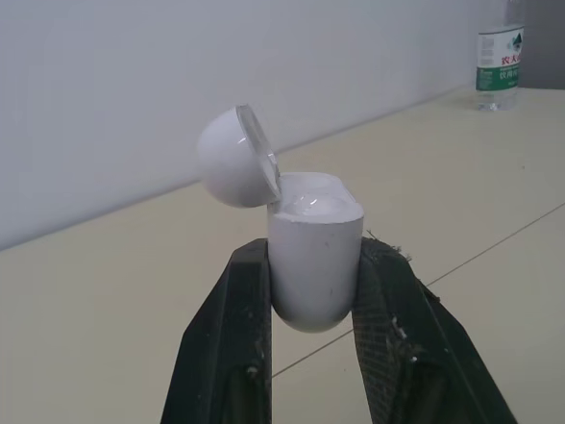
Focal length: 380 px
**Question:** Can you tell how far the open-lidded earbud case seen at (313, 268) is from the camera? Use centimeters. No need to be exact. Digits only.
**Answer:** 8

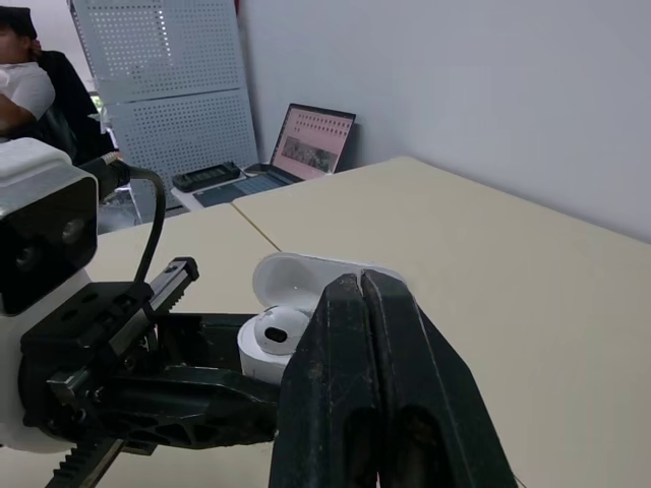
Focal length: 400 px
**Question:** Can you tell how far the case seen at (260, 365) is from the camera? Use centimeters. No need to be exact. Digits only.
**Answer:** 12

